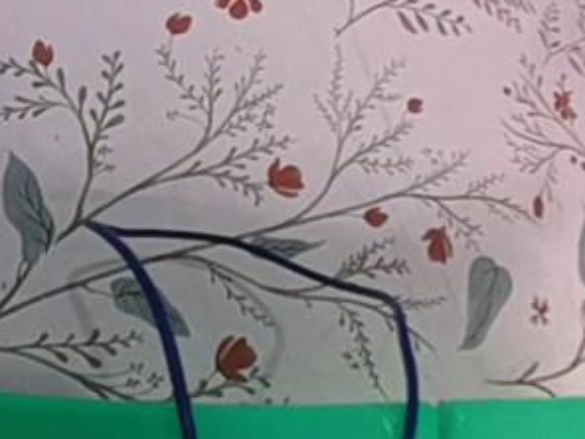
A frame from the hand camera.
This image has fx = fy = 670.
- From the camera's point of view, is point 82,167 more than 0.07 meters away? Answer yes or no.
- Yes
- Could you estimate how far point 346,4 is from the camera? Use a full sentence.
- The camera sees point 346,4 at a depth of 0.221 meters.
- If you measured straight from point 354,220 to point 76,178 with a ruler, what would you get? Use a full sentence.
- The straight-line distance between point 354,220 and point 76,178 is 0.082 meters.
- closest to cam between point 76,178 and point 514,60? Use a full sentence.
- Point 76,178 and point 514,60 differ in depth, and the closer of them is point 76,178.
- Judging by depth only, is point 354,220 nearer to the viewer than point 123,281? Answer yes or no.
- No
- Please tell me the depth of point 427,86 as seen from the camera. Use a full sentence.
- The range from the camera to point 427,86 is 0.227 meters.
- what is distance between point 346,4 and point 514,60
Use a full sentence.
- The distance of point 346,4 from point 514,60 is about 0.077 meters.
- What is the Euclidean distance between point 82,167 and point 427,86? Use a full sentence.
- Going straight from point 82,167 to point 427,86 covers 0.122 meters.
